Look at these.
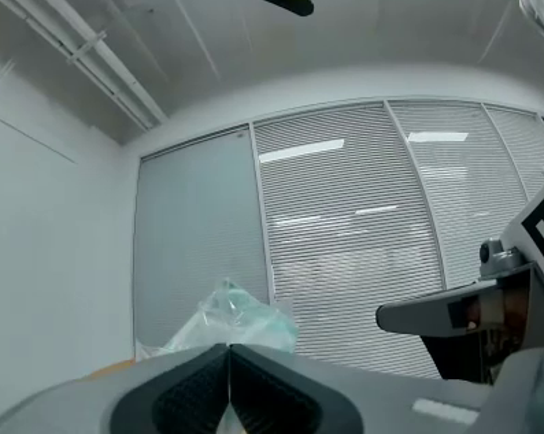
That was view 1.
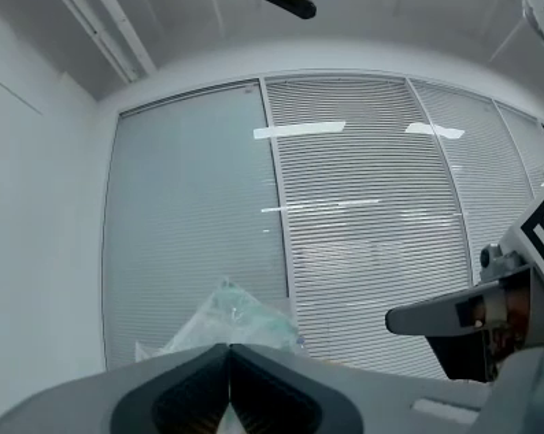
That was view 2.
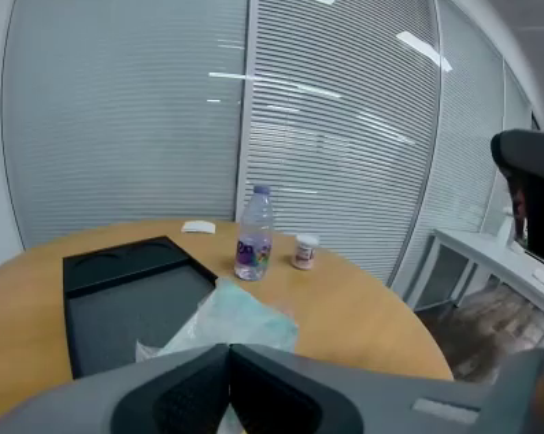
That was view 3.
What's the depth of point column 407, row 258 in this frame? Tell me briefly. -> 4.3 ft from the camera.
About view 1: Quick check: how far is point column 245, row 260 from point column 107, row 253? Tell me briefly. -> Looks like 3.9 ft.
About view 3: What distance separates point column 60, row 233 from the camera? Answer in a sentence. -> I'd say 2.1 ft.
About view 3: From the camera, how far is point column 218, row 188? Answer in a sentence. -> I'd say 2.7 ft.
